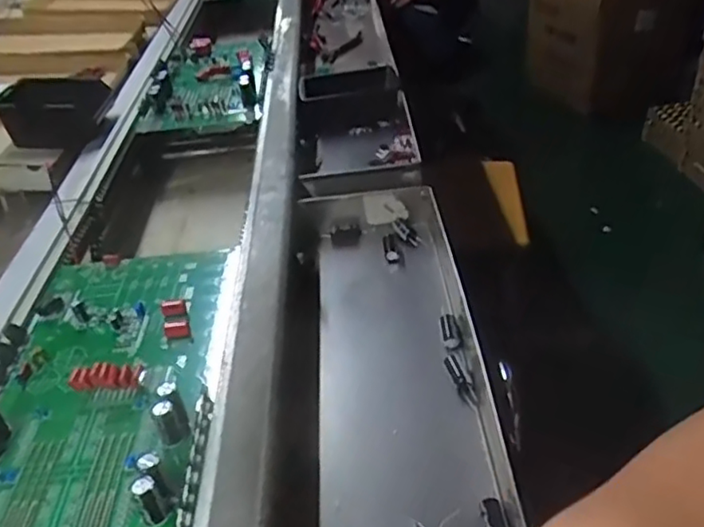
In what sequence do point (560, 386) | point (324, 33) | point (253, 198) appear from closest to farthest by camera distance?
1. point (253, 198)
2. point (324, 33)
3. point (560, 386)

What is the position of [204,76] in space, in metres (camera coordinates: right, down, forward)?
(-0.231, -0.293, 1.000)

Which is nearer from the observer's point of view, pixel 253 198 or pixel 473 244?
pixel 253 198

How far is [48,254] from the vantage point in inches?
24.04

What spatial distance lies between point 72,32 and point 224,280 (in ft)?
2.908

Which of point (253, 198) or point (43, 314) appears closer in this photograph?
point (43, 314)

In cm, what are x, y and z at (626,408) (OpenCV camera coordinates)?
(71.8, 38.0, 167.6)

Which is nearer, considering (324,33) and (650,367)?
(324,33)

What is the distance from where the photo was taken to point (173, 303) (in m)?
0.565

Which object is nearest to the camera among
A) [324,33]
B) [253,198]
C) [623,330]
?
[253,198]

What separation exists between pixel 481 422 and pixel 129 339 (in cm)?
30.4

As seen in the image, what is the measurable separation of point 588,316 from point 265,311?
3.948ft

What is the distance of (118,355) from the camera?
537 mm

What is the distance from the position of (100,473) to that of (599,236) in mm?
1712

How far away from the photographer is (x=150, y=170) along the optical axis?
988 millimetres

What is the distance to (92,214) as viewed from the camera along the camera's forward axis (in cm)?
73.5

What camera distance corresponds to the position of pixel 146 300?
588 millimetres

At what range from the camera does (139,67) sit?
40.33 inches

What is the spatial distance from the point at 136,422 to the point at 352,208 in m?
0.343

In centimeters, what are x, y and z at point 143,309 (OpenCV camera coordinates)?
(-18.8, 4.2, 57.6)

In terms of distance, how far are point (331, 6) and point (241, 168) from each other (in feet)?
1.859

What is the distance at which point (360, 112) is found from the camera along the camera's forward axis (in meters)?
0.915

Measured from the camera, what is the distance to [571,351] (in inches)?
64.66
